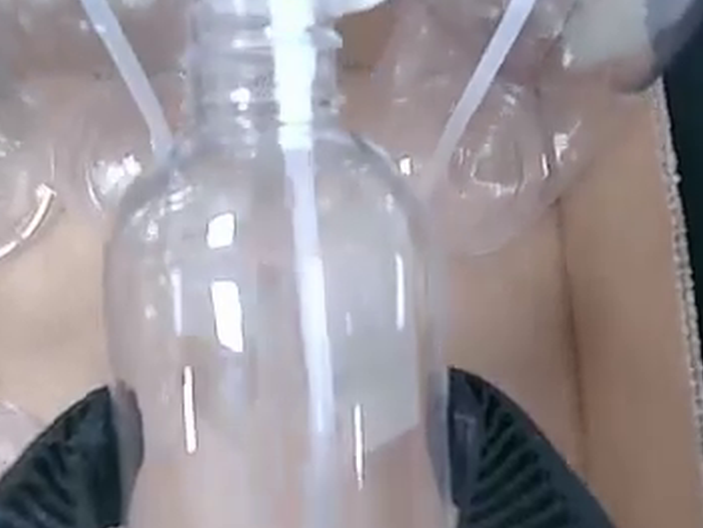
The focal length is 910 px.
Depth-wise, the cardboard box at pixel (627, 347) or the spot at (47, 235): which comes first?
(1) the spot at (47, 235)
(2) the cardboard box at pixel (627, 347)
(2)

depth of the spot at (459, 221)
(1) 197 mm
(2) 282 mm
(1)

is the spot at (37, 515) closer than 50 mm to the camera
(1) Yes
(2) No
(2)

